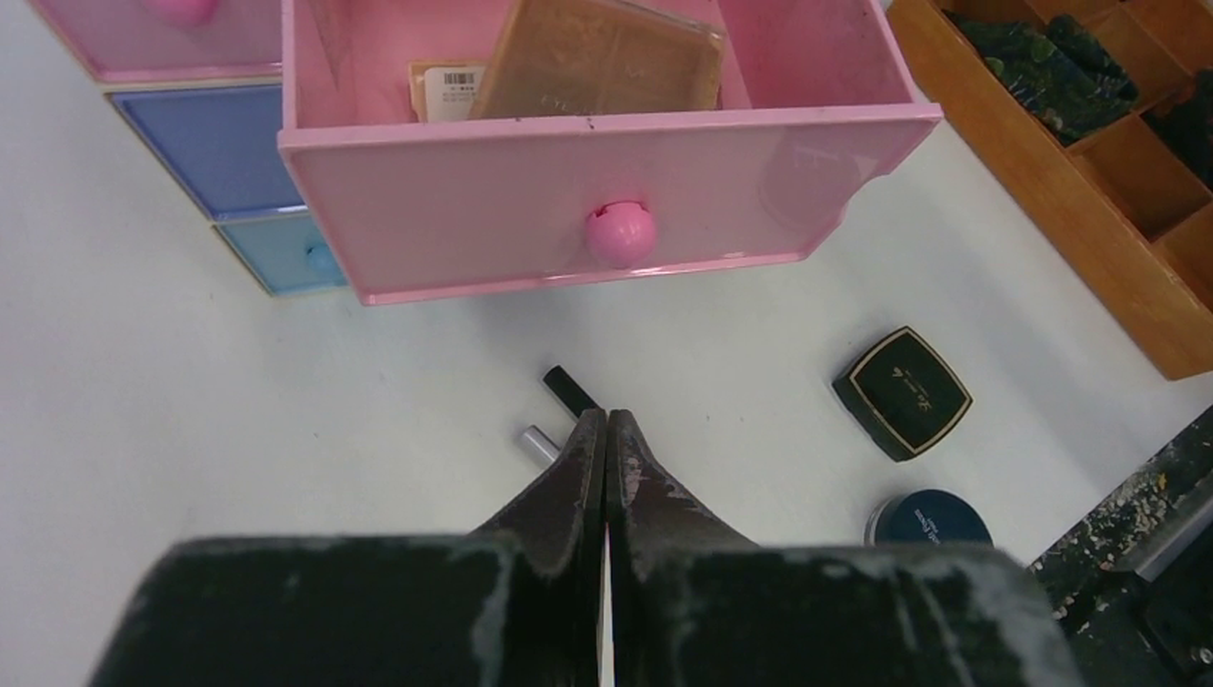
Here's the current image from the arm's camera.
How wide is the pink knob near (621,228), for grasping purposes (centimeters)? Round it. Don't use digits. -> Two centimetres.
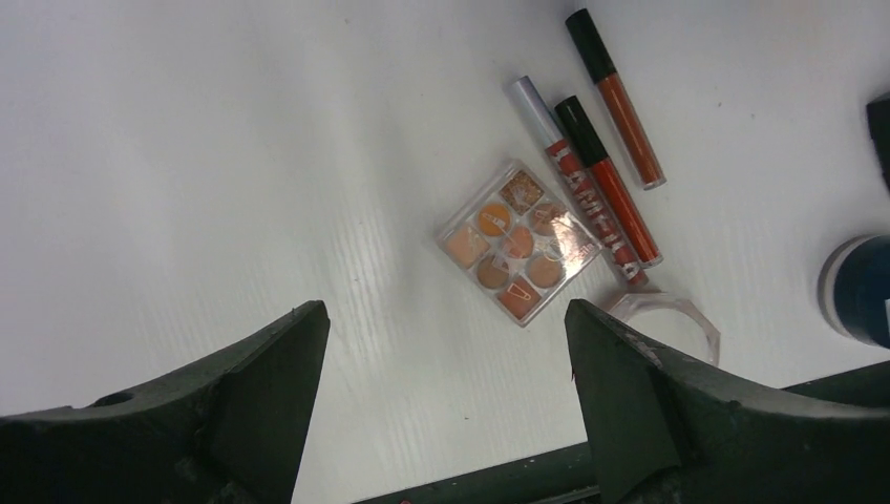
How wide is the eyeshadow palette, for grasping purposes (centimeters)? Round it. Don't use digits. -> Seven centimetres.
